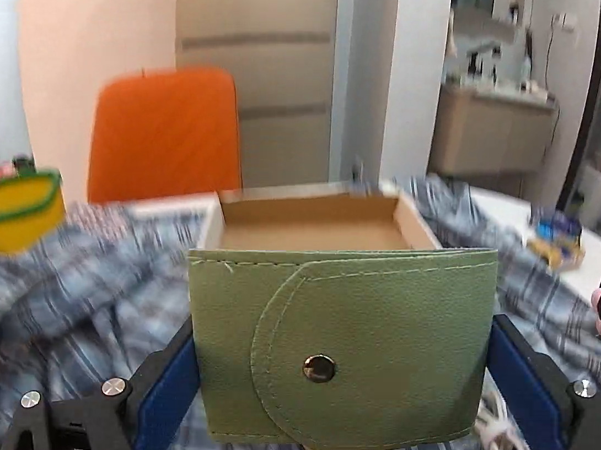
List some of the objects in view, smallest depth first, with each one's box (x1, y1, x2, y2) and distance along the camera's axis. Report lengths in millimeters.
cardboard box: [198, 184, 441, 251], 431 mm
orange chair: [87, 68, 242, 203], 602 mm
beige cabinet: [430, 87, 555, 177], 1436 mm
black faucet: [467, 40, 501, 77], 1680 mm

